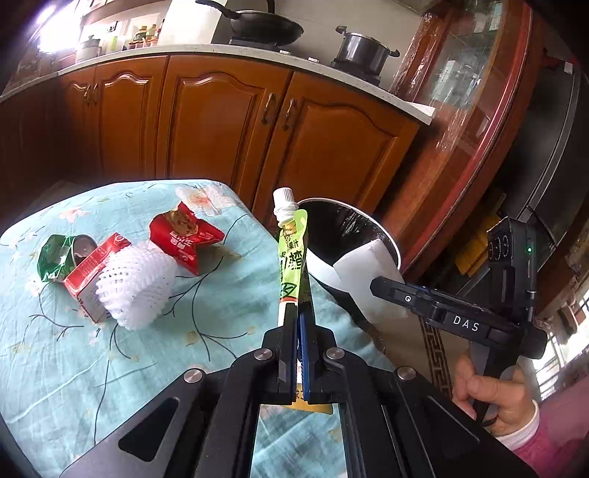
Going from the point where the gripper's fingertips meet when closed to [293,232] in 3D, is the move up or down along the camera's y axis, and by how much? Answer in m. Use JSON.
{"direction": "up", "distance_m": 0.047}

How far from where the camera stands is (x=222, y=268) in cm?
26.1

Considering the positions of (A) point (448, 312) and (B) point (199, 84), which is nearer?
(A) point (448, 312)

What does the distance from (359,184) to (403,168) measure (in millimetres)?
234

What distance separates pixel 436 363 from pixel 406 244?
61.9 cm

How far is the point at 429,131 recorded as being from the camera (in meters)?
0.67

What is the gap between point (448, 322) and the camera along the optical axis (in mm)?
125

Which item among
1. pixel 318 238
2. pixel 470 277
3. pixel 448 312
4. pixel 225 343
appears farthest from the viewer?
pixel 470 277

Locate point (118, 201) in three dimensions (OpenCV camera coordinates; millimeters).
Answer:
(-290, -81, 280)

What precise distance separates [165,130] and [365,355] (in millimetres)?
914

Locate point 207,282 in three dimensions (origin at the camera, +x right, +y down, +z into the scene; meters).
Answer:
(-0.101, 0.034, 0.241)

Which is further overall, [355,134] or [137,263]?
[355,134]

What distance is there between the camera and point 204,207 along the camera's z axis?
0.33m

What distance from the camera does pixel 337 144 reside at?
0.69 metres

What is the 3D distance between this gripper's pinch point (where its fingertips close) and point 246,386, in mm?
71

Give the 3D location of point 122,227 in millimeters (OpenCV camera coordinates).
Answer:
(-246, -35, 251)

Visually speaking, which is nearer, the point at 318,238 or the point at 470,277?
the point at 318,238

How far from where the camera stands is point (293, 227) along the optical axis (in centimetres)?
15.0

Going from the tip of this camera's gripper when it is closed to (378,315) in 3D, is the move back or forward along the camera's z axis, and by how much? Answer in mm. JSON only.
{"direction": "forward", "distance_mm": 77}

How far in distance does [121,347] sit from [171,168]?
0.82 metres

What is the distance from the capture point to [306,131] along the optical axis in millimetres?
671

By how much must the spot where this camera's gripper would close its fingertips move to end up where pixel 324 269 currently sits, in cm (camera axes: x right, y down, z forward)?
(3.4, -1.2, 15.9)

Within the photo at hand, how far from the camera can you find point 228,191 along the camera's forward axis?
1.286 feet

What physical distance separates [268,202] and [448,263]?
1.00m

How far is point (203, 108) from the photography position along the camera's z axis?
61.8 cm

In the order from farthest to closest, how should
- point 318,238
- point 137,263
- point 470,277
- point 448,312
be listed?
point 470,277
point 318,238
point 137,263
point 448,312

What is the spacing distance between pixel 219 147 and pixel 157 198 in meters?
0.49
